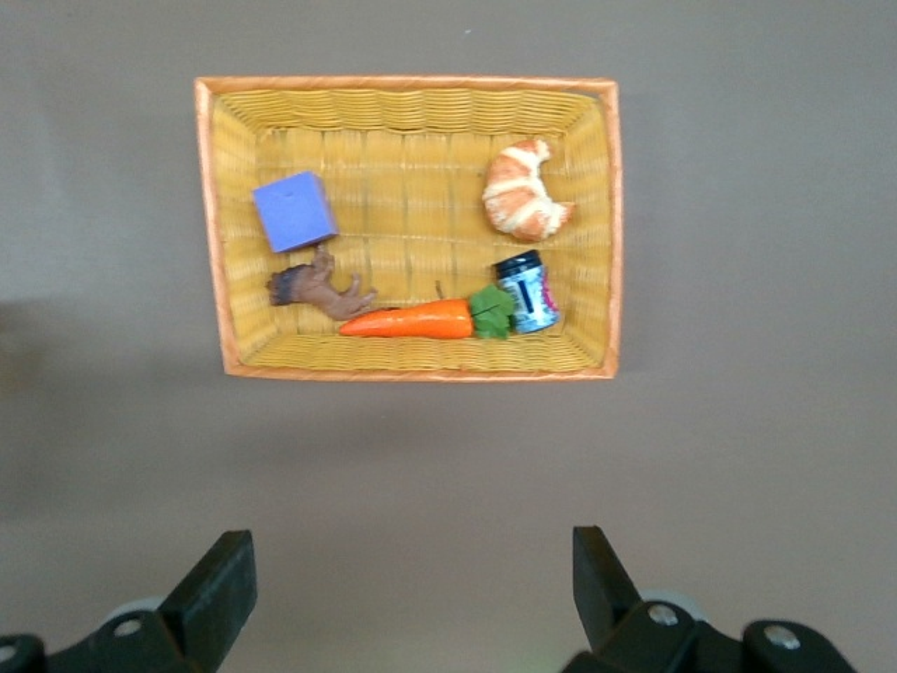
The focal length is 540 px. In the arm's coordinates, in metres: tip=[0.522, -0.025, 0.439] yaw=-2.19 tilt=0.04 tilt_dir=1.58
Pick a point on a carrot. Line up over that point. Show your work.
Carrot: pixel (443, 318)
Going straight down, the gripper lands at: (450, 340)
Error right in the image ≈ -0.008 m
Error up in the image ≈ 0.023 m
Image right, in the arm's axes = (cos(yaw), sin(yaw)) = (cos(-2.19), sin(-2.19)) = (-0.580, -0.814)
Image up, in the arm's axes = (-sin(yaw), cos(yaw)) = (0.814, -0.580)
Move = error right × image right + error up × image up = -0.008 × (-0.580, -0.814) + 0.023 × (0.814, -0.580) = (0.023, -0.007) m
Goal = tip + move = (0.522, -0.025) + (0.023, -0.007) = (0.545, -0.032) m
Length of the move = √(0.023² + (-0.007)²) = 0.024 m
Lined up before the move (within 0.02 m)? 0.024 ≥ 0.02, so no
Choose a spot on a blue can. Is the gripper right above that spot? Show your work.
Blue can: pixel (522, 274)
Going straight down, the gripper lands at: (450, 340)
Error right in the image ≈ 0.072 m
Error up in the image ≈ 0.069 m
Image right, in the arm's axes = (cos(yaw), sin(yaw)) = (cos(-2.19), sin(-2.19)) = (-0.580, -0.814)
Image up, in the arm's axes = (-sin(yaw), cos(yaw)) = (0.814, -0.580)
Move = error right × image right + error up × image up = 0.072 × (-0.580, -0.814) + 0.069 × (0.814, -0.580) = (0.014, -0.099) m
Goal = tip + move = (0.522, -0.025) + (0.014, -0.099) = (0.536, -0.124) m
Length of the move = √(0.014² + (-0.099)²) = 0.100 m
Lined up (within 0.02 m)? 0.100 ≥ 0.02, so no
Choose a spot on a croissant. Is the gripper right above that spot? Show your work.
Croissant: pixel (522, 209)
Going straight down, the gripper lands at: (450, 340)
Error right in the image ≈ 0.072 m
Error up in the image ≈ 0.133 m
Image right, in the arm's axes = (cos(yaw), sin(yaw)) = (cos(-2.19), sin(-2.19)) = (-0.580, -0.814)
Image up, in the arm's axes = (-sin(yaw), cos(yaw)) = (0.814, -0.580)
Move = error right × image right + error up × image up = 0.072 × (-0.580, -0.814) + 0.133 × (0.814, -0.580) = (0.067, -0.136) m
Goal = tip + move = (0.522, -0.025) + (0.067, -0.136) = (0.589, -0.161) m
Length of the move = √(0.067² + (-0.136)²) = 0.152 m
Lined up (within 0.02 m)? 0.152 ≥ 0.02, so no
